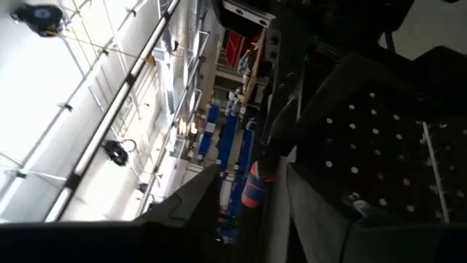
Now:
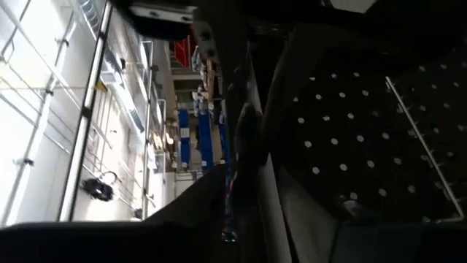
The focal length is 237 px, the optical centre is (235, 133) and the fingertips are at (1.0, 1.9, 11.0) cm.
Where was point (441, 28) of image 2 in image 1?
out of view
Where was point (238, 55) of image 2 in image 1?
[298, 63]
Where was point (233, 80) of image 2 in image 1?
[285, 82]
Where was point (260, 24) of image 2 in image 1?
[321, 44]
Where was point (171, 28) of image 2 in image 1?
[247, 26]
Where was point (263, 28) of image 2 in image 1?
[322, 48]
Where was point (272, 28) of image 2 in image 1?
[330, 50]
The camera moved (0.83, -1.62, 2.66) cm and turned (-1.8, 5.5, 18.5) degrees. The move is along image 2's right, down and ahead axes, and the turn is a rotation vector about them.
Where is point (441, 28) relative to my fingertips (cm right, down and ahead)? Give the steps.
Match in image 1: out of view, so can't triangulate
Estimated depth ≈ 11.6 cm
Right of the camera = (x - centre x) · depth / focal length = (441 - 235) · 11.6 / 237 = 10.1 cm
Down from the camera = (y - centre y) · depth / focal length = (28 - 133) · 11.6 / 237 = -5.1 cm
From the fingertips = (right, down, depth) - fingertips = (10.1, -5.1, 11.6) - (1.0, 1.9, 11.0) = (9.1, -7.0, 0.6) cm
Between the fingers? no
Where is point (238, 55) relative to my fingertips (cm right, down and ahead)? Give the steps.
Match in image 1: (298, 63)
Lens distortion: small
Corrected for the turn = (298, 63) rotated by (1.8, -5.5, -18.5) degrees = (249, 43)
Disparity in y = 43 - 55 = -12 px
Pixels from centre = 43 - 133 = -90 px
Depth = (focal length · move down - pixels from centre · move ahead) / disparity = (237 · (-1.62) - (-90) · 2.66) / (-12) = (-383.94 - (-239.4)) / (-12) = -144.54 / (-12) = 12.0 cm
Right of the camera = (x - centre x) · depth / focal length = (238 - 235) · 12.0 / 237 = 0.2 cm
Down from the camera = (y - centre y) · depth / focal length = (55 - 133) · 12.0 / 237 = -3.9 cm
From the fingertips = (right, down, depth) - fingertips = (0.2, -3.9, 12.0) - (1.0, 1.9, 11.0) = (-0.8, -5.8, 1.0) cm
Between the fingers? no
